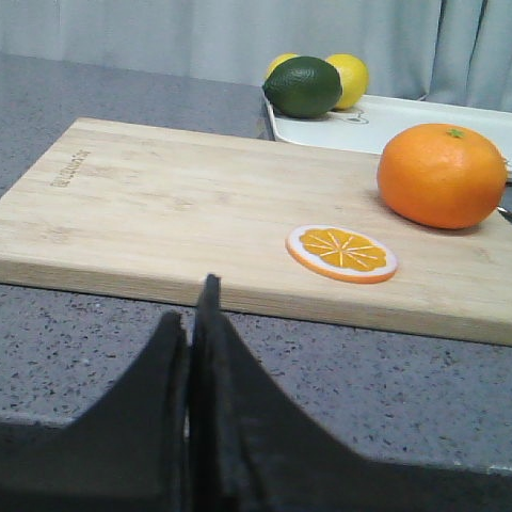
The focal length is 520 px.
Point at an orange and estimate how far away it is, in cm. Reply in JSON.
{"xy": [441, 176], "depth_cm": 31.0}
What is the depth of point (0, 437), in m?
0.187
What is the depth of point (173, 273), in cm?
25.2
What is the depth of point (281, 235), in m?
0.299
